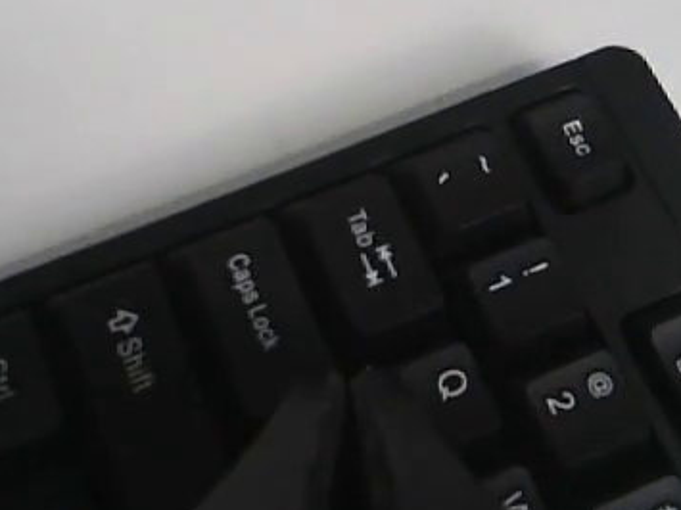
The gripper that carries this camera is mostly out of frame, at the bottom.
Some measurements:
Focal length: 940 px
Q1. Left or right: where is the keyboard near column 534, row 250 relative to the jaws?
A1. right

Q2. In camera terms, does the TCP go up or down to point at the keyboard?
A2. up

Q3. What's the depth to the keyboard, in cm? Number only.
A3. 14.3

